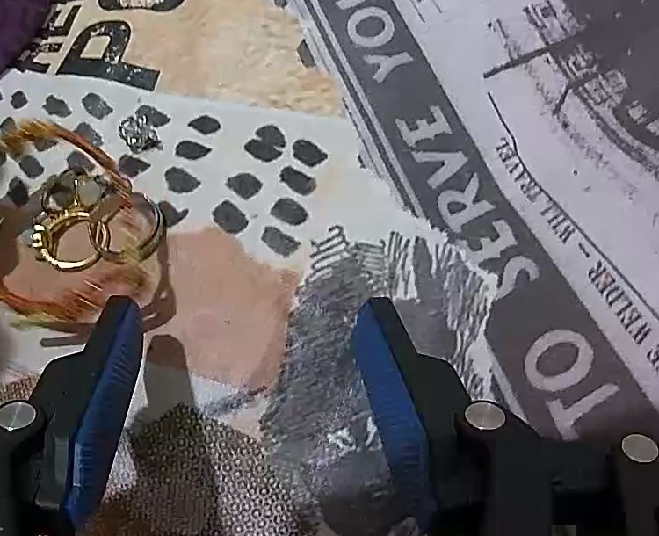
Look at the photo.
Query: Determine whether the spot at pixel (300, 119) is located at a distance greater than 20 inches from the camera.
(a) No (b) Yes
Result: a
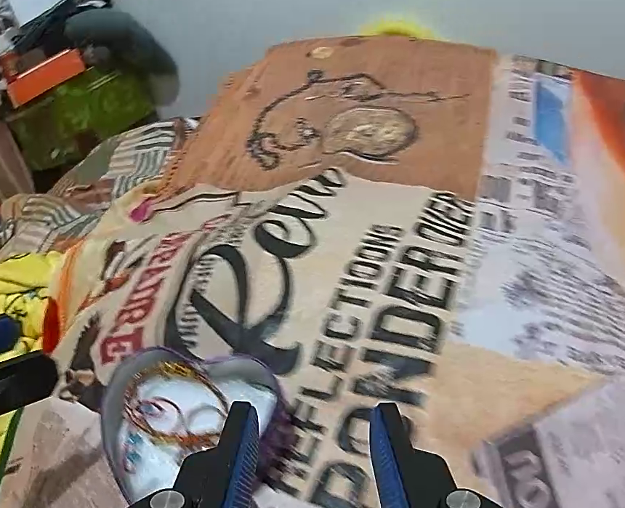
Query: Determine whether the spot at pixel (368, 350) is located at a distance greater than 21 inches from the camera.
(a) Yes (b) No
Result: b
